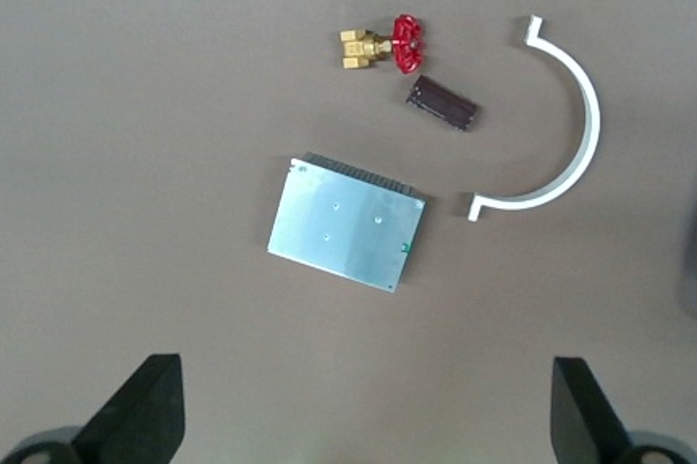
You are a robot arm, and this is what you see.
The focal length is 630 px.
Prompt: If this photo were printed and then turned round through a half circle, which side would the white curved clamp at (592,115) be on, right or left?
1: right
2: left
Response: 2

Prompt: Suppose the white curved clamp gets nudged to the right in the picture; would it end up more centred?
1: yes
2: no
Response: 2

